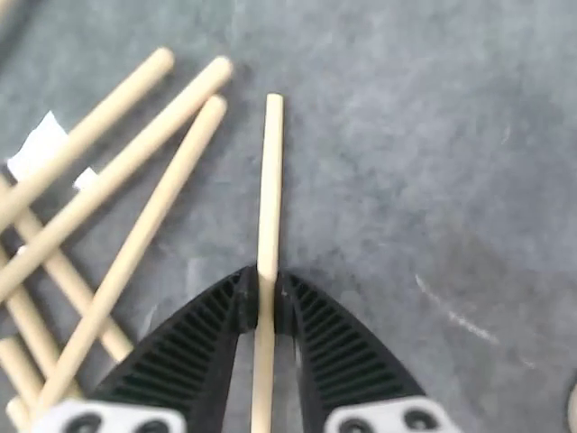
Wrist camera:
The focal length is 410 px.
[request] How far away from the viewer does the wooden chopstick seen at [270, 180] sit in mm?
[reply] 118 mm
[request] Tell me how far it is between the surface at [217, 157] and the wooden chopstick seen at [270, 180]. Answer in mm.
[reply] 17 mm
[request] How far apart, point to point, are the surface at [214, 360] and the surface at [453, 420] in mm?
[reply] 90 mm
